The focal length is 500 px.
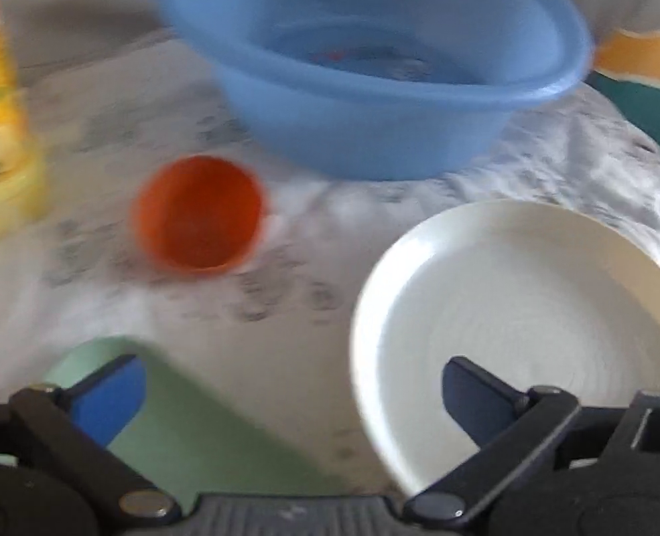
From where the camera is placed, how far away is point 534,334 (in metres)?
0.233

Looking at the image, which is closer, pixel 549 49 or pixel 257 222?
pixel 257 222

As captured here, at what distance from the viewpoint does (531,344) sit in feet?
0.753

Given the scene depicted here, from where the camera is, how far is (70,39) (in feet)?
1.060

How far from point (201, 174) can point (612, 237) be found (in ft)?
0.745

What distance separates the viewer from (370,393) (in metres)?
0.203

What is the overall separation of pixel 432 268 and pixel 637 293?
120mm

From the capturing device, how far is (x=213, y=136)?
316mm

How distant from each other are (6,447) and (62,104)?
0.310 metres

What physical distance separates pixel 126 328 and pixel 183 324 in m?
0.028

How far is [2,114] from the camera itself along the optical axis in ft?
0.720

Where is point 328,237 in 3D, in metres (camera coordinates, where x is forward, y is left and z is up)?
(0.268, 0.001, 0.016)

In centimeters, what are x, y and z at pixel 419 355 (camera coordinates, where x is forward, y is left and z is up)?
(22.6, -4.1, -4.1)

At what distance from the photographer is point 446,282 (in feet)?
0.822

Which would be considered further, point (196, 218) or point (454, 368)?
point (196, 218)

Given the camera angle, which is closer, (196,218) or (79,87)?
(196,218)

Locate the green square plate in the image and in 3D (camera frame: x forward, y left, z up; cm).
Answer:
(191, 432), at (19.6, 5.7, -7.0)

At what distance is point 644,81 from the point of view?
388 millimetres
